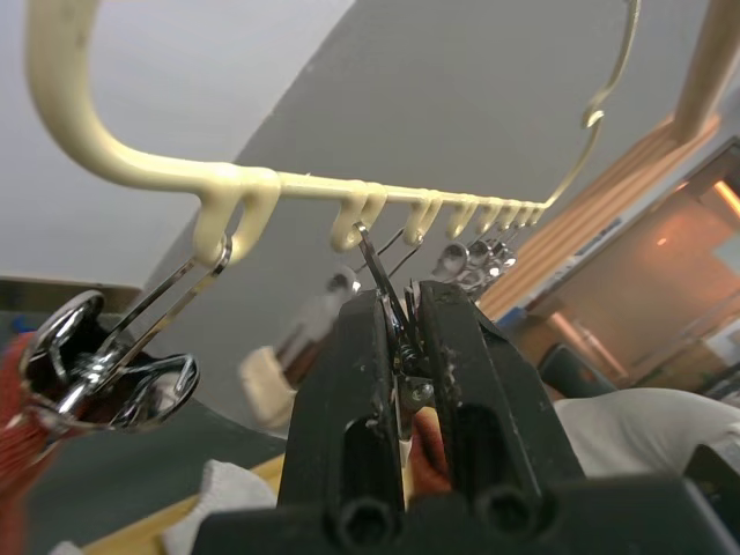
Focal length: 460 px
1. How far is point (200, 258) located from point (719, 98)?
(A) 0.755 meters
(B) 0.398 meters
B
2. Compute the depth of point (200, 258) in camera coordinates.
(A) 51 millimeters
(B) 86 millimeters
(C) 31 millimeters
B
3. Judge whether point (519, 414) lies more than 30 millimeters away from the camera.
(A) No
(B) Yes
B
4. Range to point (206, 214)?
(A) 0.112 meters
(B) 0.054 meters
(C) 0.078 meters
C
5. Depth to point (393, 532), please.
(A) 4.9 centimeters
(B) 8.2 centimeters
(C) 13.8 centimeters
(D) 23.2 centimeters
A
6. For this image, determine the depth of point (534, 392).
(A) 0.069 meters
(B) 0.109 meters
A
